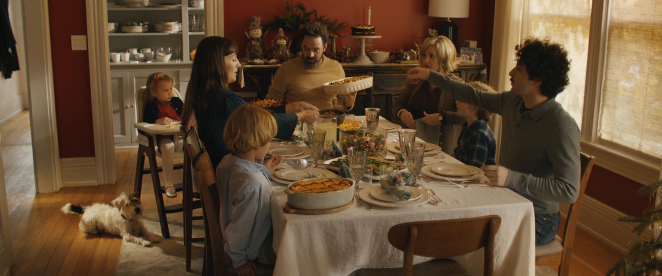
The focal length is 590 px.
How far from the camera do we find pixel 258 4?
17.2 feet

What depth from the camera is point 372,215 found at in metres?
1.93

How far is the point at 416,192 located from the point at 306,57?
2.08 meters

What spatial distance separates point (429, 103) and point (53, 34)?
2884mm

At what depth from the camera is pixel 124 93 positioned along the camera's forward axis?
19.0ft

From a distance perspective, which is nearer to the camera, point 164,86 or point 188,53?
point 164,86

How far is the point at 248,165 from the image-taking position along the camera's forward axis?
2139mm

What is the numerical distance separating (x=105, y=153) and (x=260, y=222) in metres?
3.08

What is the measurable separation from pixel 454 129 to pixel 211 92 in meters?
1.47

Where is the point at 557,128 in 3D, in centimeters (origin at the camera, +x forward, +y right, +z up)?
(228, 88, 4)

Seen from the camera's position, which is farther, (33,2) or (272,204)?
(33,2)

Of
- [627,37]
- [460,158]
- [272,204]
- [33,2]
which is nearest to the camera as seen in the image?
[272,204]

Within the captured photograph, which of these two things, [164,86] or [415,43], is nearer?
[164,86]

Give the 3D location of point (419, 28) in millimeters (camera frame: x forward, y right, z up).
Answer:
(5578, 848, 1045)

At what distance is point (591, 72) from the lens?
149 inches

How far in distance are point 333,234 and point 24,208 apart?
3.13 metres

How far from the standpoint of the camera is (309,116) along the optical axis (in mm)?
3031

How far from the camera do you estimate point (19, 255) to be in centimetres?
338

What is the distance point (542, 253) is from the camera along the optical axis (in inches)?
93.4

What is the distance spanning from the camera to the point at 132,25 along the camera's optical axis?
5.85 m

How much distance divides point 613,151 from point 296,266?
101 inches

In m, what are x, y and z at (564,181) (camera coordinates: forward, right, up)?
(2.21, 0.88, -0.16)

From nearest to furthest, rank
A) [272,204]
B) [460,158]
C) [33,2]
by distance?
1. [272,204]
2. [460,158]
3. [33,2]
